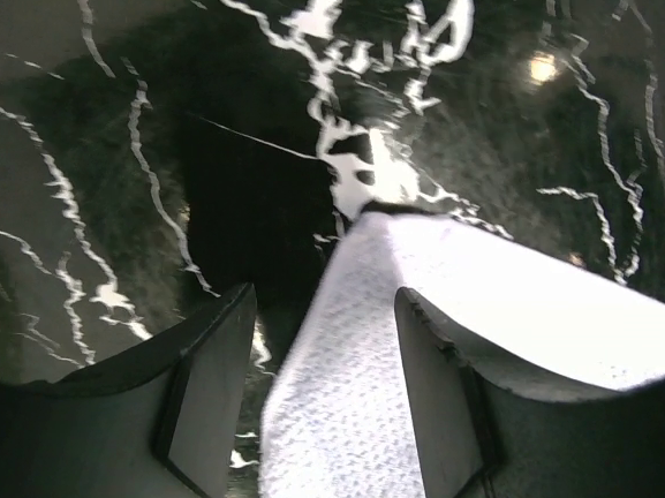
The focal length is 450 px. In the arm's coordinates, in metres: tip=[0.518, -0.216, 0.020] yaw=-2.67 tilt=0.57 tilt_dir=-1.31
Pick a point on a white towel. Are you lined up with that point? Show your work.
White towel: at (340, 454)
Going straight down, the gripper lands at: (322, 291)
Error right in the image ~ 0.007 m
Error up in the image ~ -0.071 m
Image right, in the arm's axes = (cos(yaw), sin(yaw)) = (cos(-2.67), sin(-2.67)) = (-0.891, -0.454)
Image up, in the arm's axes = (-sin(yaw), cos(yaw)) = (0.454, -0.891)
Move = error right * image right + error up * image up = 0.007 * (-0.891, -0.454) + (-0.071) * (0.454, -0.891) = (-0.038, 0.060) m
Goal = tip + move = (0.518, -0.216) + (-0.038, 0.060) = (0.480, -0.156) m
Length of the move = sqrt((-0.038)**2 + 0.060**2) = 0.071 m
Lined up (within 0.02 m)? 0.071 >= 0.02, so no
